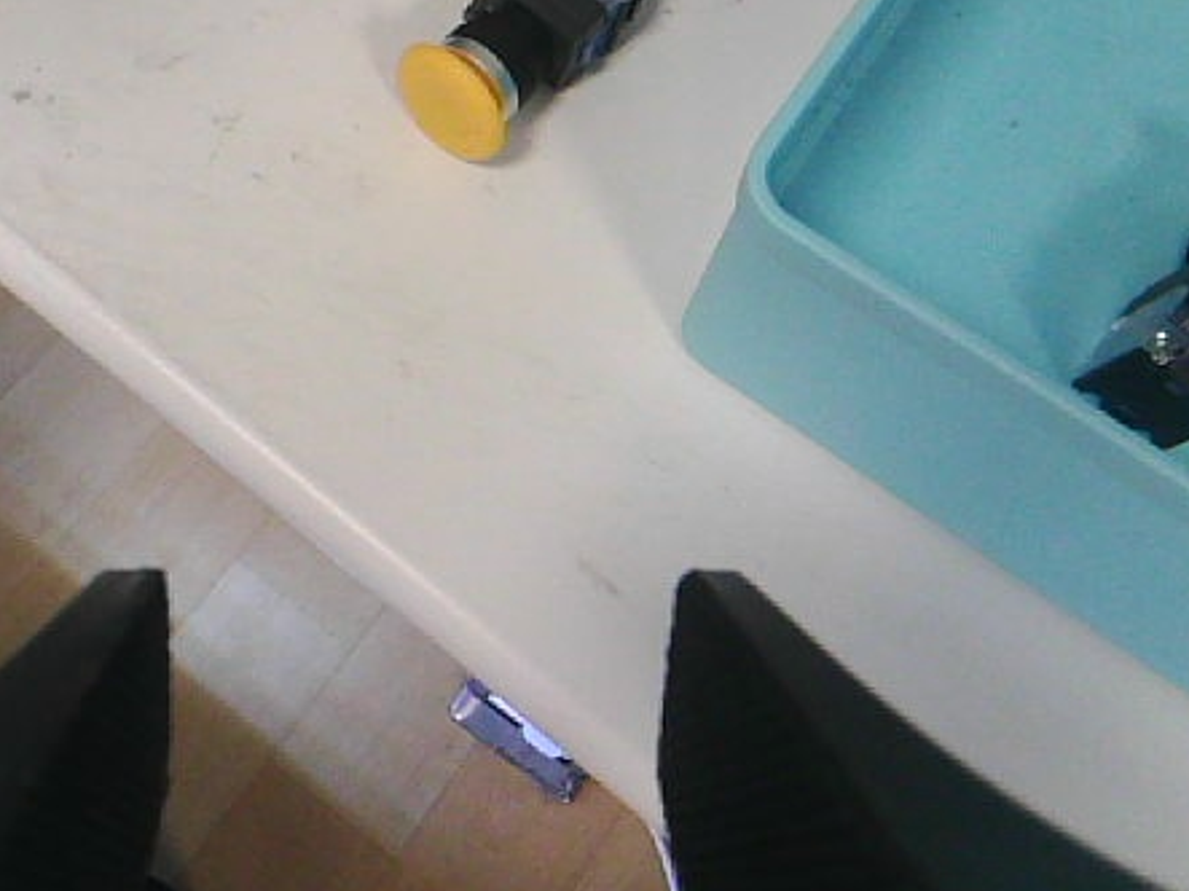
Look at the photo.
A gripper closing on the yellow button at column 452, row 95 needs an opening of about 1.5 inches.
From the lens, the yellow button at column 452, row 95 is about 14.6 inches away.
